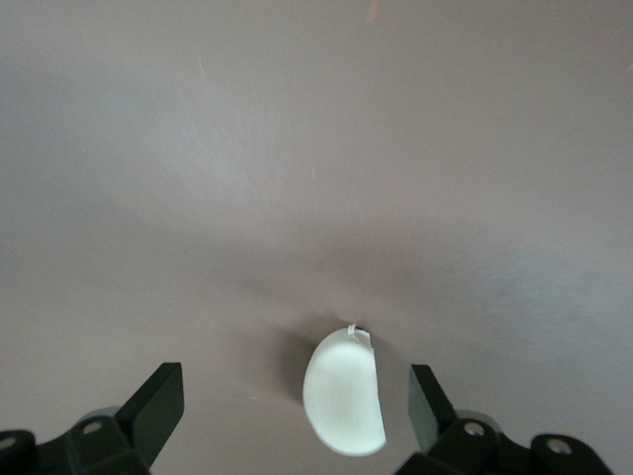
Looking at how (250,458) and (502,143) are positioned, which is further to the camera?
(250,458)

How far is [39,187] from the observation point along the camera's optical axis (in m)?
0.236

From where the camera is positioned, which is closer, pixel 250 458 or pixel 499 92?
pixel 499 92

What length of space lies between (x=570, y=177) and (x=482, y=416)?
0.515 ft

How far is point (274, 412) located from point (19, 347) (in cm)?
17.0

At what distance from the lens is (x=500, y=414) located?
242 millimetres

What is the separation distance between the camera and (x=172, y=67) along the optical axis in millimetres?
227

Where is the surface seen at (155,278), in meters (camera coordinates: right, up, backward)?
(-0.103, -0.023, -0.239)

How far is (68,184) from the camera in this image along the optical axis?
9.26 inches

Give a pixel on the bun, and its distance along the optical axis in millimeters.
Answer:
[344, 394], 209 millimeters

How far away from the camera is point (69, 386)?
24.8 centimetres

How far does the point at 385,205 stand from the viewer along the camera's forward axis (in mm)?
231

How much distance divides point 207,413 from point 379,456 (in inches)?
4.54

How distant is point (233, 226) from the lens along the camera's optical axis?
235 mm

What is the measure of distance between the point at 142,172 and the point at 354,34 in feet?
0.496

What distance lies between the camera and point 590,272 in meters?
0.232

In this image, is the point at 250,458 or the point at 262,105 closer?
the point at 262,105

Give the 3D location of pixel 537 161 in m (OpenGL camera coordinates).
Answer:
(0.130, 0.048, -0.226)
